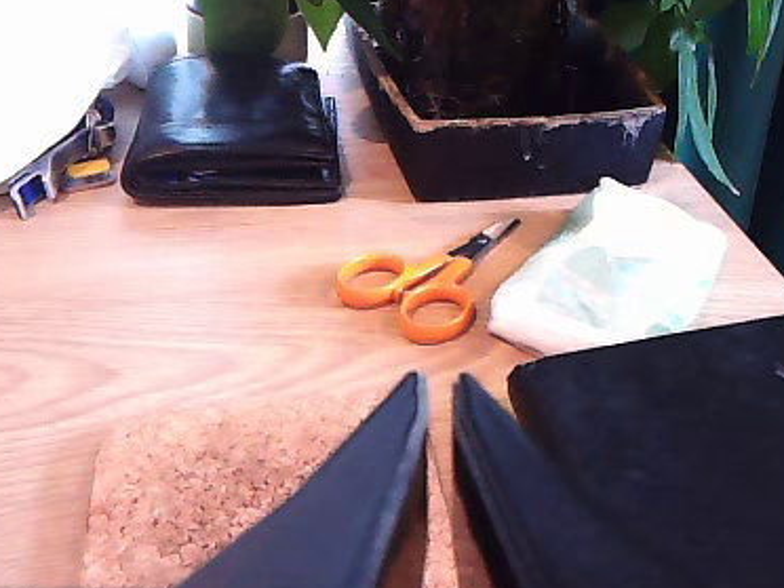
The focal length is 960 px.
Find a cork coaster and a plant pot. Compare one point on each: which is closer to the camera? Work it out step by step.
Cork coaster: pixel (218, 502), depth ≈ 26.8 cm
Plant pot: pixel (504, 123), depth ≈ 40.8 cm
Comparison: 26.8 < 40.8
Answer: cork coaster
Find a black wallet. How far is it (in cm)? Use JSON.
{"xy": [234, 127], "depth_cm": 42.4}
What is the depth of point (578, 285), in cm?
33.1
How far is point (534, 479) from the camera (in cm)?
9.8
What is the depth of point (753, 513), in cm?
24.3
